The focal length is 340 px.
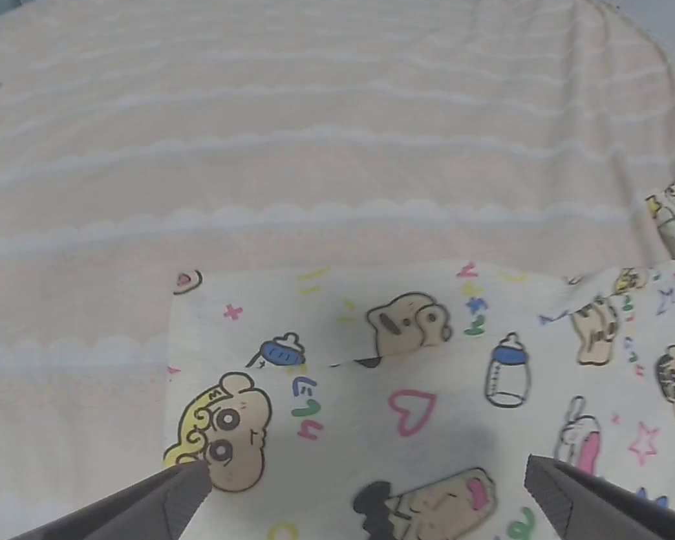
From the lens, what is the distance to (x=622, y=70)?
0.359 meters

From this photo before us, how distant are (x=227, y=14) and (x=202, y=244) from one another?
1.332 feet

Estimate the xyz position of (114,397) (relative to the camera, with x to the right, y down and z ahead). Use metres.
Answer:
(-0.103, 0.055, 0.131)

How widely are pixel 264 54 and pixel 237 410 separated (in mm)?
342

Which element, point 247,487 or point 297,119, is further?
point 297,119

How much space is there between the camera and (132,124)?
0.241 m

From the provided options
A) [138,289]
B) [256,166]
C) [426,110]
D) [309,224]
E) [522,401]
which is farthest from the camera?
[426,110]

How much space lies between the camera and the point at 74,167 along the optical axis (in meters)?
0.212

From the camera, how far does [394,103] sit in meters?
0.279

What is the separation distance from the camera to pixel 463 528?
0.110 meters

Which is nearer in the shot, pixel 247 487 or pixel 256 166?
pixel 247 487

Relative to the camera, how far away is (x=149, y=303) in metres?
0.159

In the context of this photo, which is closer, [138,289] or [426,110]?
[138,289]

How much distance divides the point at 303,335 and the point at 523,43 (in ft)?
1.817

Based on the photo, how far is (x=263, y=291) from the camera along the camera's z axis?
0.164 metres

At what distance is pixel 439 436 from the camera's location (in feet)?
0.433

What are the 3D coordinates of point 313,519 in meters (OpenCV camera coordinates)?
(-0.011, 0.098, 0.111)

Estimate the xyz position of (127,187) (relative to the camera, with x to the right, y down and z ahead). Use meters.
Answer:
(-0.138, -0.056, 0.202)

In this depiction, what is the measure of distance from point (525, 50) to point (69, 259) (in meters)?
0.589

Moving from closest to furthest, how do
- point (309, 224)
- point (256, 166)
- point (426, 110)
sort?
point (309, 224) → point (256, 166) → point (426, 110)

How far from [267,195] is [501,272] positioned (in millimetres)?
143

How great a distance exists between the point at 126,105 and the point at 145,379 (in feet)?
0.819

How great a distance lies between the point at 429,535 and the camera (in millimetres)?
108
